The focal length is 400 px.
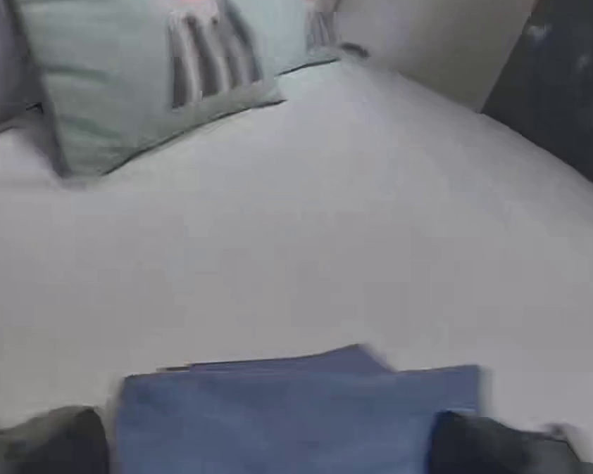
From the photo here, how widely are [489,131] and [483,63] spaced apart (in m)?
1.763

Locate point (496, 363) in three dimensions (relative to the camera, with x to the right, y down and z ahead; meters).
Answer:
(0.185, 0.117, 0.330)

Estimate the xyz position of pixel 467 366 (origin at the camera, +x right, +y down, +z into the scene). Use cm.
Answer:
(14.8, 11.1, 31.4)

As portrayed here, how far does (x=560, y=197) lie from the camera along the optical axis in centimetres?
82.6

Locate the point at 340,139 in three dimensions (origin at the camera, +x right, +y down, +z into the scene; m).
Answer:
(0.068, -0.149, 0.598)

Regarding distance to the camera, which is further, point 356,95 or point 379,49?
point 379,49

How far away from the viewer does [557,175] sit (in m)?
0.996

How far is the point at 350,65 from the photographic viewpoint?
1074 millimetres

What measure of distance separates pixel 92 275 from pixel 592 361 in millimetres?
532

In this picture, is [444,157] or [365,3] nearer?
[444,157]

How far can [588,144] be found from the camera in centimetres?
240.1

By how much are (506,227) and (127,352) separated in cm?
55.1

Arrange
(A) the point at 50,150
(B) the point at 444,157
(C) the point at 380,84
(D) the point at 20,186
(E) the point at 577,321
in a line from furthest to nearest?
(C) the point at 380,84
(B) the point at 444,157
(E) the point at 577,321
(A) the point at 50,150
(D) the point at 20,186

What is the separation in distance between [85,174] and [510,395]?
0.435 meters

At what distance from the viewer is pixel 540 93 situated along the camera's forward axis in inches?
93.04

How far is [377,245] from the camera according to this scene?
411 millimetres

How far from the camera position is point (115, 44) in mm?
335

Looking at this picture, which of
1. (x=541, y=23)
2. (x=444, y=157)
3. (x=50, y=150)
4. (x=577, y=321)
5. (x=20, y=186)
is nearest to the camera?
(x=20, y=186)

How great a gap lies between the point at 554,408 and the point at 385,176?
0.366m

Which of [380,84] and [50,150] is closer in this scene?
[50,150]

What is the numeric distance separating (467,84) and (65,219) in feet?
9.264

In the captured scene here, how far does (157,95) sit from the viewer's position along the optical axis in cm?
37.6

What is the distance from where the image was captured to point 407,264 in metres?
0.402
